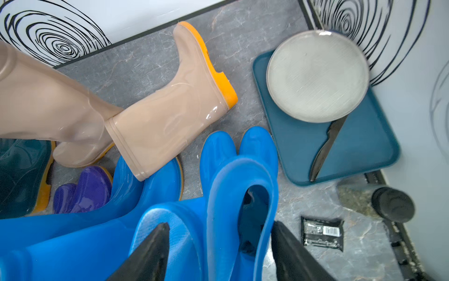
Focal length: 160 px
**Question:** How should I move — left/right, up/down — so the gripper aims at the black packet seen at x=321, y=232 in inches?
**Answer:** 7.7 right, then 7.7 down

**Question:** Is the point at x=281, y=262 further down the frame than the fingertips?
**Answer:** Yes.

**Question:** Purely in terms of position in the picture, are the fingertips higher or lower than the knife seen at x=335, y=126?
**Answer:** Lower.

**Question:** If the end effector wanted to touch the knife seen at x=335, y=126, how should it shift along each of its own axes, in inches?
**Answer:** 9.8 right, then 1.5 down, then 10.0 forward

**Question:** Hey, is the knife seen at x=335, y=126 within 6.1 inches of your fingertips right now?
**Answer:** No.

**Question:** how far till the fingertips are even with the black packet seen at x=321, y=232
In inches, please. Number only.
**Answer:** 5.3

